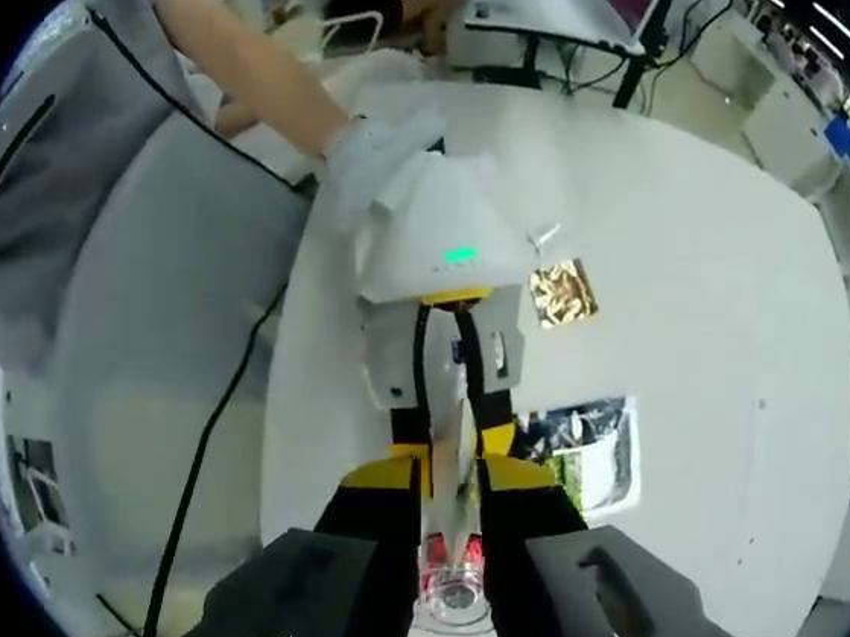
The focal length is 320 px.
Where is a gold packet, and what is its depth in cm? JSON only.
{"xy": [561, 292], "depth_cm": 31.0}
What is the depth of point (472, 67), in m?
1.391
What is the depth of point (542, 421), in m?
0.271
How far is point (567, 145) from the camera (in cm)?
37.7
